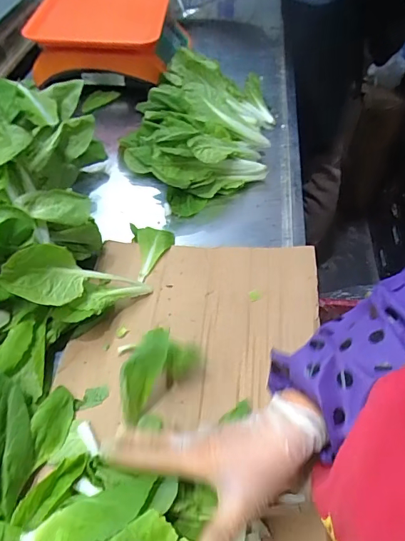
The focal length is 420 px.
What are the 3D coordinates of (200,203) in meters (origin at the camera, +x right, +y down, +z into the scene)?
(-0.003, -0.101, 0.633)

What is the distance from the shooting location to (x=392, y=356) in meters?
0.326

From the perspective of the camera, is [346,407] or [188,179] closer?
[346,407]

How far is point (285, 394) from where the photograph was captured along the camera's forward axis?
34.8 centimetres

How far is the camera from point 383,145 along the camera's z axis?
1.365 metres

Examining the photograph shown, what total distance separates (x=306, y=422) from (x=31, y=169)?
1.260ft

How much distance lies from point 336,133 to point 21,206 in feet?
3.137

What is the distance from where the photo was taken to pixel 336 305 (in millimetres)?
975

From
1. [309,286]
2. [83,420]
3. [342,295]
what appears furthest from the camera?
[342,295]

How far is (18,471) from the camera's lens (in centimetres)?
37.8

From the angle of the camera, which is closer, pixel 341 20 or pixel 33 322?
pixel 33 322

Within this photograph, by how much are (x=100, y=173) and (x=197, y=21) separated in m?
0.597

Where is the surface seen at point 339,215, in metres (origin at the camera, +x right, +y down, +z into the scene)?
(0.497, -0.200, 1.533)

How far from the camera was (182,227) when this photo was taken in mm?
613

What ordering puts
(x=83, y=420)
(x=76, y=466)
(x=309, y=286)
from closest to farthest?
(x=76, y=466)
(x=83, y=420)
(x=309, y=286)

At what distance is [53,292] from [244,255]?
0.795 feet

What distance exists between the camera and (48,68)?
76.8 centimetres

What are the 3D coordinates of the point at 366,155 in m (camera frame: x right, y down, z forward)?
(0.541, -0.379, 1.392)

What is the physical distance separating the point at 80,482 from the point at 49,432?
6.7 centimetres

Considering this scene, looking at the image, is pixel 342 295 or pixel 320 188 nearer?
pixel 342 295

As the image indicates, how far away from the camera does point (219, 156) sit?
621 mm

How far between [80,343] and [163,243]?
16.9 centimetres

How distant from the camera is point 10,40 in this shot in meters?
0.723
